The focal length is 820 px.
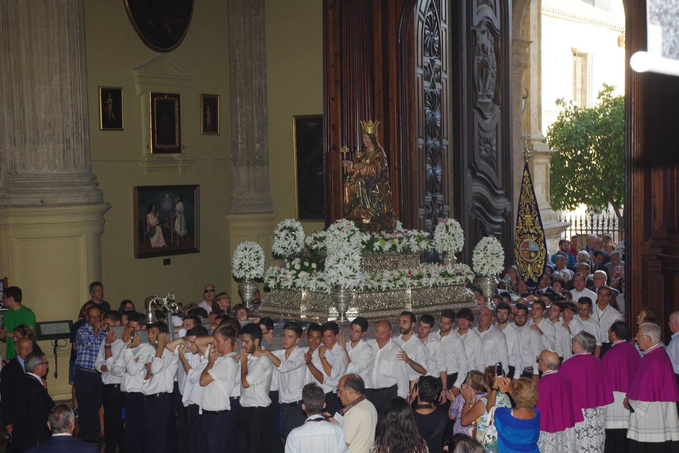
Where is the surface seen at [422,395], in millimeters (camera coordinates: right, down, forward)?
(630, 1281, 6227)

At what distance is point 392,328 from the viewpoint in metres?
11.1

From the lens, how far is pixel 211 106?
1577 cm

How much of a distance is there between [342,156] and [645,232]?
15.9 feet

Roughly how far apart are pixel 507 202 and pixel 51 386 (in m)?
9.06

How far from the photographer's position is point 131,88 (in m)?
14.4

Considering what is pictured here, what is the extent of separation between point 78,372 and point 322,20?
7.92m

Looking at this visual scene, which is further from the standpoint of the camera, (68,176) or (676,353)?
(68,176)

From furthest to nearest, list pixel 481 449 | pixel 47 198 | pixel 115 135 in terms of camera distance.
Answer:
pixel 115 135 > pixel 47 198 > pixel 481 449

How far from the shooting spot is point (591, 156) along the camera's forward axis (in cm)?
2653

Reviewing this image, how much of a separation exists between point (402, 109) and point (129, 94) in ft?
16.0

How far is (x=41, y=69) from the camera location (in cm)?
1206

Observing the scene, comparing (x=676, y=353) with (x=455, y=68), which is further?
(x=455, y=68)

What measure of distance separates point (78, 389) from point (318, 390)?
490 centimetres

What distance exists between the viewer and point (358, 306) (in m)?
11.2

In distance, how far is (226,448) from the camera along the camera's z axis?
792 centimetres

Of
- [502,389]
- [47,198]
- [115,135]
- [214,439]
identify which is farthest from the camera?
[115,135]

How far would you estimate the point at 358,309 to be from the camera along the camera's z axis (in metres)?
11.2

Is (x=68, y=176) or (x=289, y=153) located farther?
(x=289, y=153)

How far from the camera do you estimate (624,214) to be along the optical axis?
10469mm

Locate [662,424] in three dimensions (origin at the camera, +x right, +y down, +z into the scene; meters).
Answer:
(3.11, 1.91, 7.94)

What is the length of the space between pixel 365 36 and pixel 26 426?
815cm

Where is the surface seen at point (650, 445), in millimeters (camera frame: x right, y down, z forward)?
(3053, 2149, 8070)
